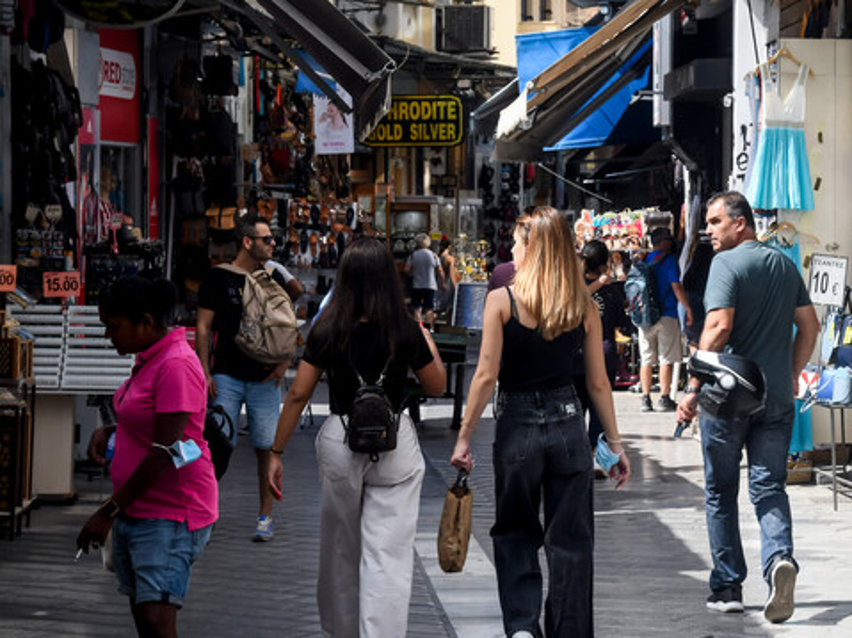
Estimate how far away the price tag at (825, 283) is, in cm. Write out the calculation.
Opposite edges: (827, 254), (827, 305)
Actual size ≈ 34.4 cm
Size in pixels = 305 - 254 = 51 px
Focal length ≈ 1920 px
Depth = focal length · actual size / size in pixels = 1920 · 34.4 / 51 = 1295.1 cm
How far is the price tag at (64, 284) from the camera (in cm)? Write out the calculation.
Opposite edges: (42, 284), (81, 284)
Actual size ≈ 26.5 cm
Size in pixels = 81 - 42 = 39 px
Depth = focal length · actual size / size in pixels = 1920 · 26.5 / 39 = 1304.6 cm
